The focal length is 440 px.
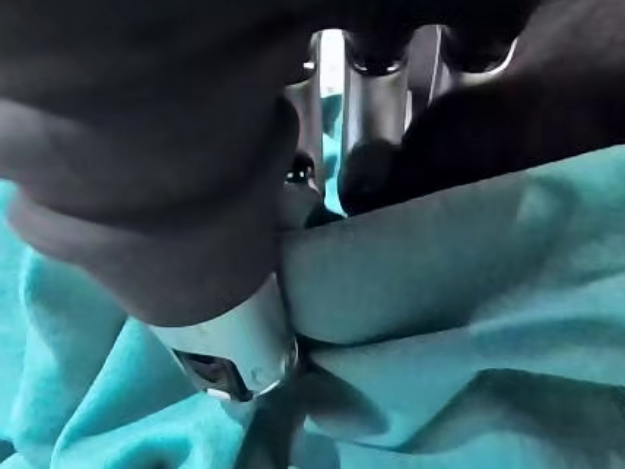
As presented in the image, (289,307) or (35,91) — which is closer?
(35,91)

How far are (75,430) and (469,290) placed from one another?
0.288 ft

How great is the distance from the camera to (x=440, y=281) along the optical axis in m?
0.080

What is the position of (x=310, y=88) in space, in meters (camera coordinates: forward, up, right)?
(0.099, 0.032, 0.000)

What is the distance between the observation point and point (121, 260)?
2.49 inches

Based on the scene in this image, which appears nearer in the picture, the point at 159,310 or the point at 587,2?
the point at 159,310

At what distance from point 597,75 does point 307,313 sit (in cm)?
8.1

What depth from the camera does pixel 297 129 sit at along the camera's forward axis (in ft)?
0.237

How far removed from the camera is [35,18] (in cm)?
4.1

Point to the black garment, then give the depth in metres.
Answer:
(621, 32), 0.100 metres

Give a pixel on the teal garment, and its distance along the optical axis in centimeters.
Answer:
(519, 325), 8.0 centimeters

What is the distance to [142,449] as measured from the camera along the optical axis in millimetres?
91

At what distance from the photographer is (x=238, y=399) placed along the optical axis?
86 millimetres

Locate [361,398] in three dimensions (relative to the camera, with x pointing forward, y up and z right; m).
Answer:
(0.091, -0.034, 0.010)

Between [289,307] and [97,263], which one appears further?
[289,307]

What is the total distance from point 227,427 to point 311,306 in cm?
3.4

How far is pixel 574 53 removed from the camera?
99 millimetres

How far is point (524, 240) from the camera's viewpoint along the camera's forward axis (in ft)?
0.253
